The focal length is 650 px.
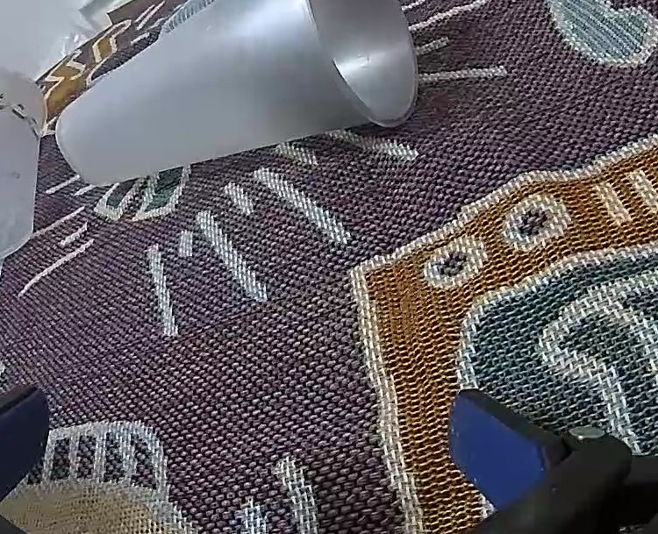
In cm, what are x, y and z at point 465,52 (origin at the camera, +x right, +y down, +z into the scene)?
(6.4, -9.6, 28.2)

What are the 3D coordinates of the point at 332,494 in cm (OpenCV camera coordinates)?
(0.2, 6.4, 17.9)

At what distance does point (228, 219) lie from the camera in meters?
0.289

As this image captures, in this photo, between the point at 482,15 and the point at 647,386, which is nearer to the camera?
the point at 647,386

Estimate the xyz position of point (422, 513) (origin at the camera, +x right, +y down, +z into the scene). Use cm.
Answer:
(2.6, 6.5, 16.5)

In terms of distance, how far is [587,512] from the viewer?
76 millimetres

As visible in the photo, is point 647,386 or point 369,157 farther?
point 369,157

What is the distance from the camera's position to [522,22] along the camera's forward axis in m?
0.274

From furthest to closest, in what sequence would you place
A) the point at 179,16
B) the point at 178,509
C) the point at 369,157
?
the point at 179,16
the point at 369,157
the point at 178,509

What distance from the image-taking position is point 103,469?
230mm

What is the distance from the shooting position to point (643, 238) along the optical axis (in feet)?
0.583

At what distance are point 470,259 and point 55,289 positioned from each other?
8.93 inches

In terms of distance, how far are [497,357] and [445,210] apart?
6.3cm

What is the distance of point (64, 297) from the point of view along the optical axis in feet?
1.047

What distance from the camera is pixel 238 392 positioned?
0.223 metres

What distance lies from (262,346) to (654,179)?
0.475ft

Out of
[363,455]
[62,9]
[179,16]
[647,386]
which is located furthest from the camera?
[62,9]

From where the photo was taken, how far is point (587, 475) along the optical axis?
0.269 feet

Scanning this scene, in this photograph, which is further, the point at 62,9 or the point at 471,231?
the point at 62,9

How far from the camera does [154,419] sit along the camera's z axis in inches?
9.22

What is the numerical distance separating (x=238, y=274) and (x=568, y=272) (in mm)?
134

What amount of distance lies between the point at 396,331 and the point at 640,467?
0.400ft

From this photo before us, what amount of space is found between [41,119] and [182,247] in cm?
24.0
